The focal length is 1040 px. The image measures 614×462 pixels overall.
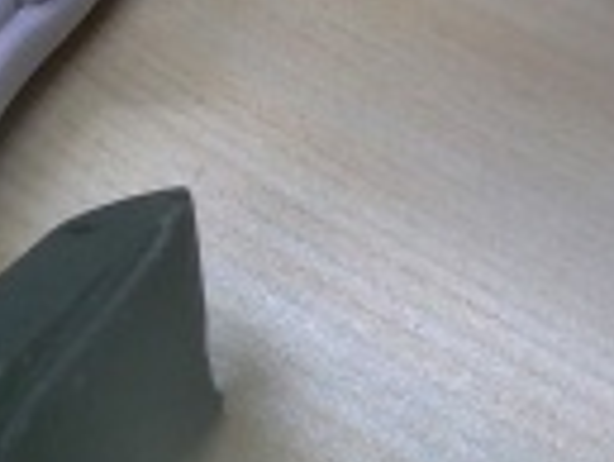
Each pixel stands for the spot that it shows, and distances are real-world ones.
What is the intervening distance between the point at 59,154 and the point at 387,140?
3.7 centimetres

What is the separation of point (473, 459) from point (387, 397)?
0.035 feet

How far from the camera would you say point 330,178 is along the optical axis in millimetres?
116

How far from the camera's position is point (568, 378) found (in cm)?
10.1

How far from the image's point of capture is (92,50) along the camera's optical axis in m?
0.130

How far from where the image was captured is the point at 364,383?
0.346 feet

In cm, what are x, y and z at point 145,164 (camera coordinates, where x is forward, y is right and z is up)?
(12.2, -1.7, 0.8)

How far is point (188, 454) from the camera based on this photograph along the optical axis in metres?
0.103

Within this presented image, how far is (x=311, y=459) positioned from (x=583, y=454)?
0.026 m

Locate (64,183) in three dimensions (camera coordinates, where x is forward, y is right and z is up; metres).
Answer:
(0.123, -0.026, 0.005)

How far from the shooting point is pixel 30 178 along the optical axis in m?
0.124

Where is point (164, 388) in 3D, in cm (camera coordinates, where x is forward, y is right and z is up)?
(8.5, -1.0, -1.2)

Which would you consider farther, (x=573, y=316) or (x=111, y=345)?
(x=573, y=316)

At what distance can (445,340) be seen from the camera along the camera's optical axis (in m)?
0.105

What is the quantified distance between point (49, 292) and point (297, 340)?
0.120 ft

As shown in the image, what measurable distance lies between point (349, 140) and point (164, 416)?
4.3 centimetres

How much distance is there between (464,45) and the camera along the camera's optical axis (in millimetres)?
120

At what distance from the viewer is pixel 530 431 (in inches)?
3.92
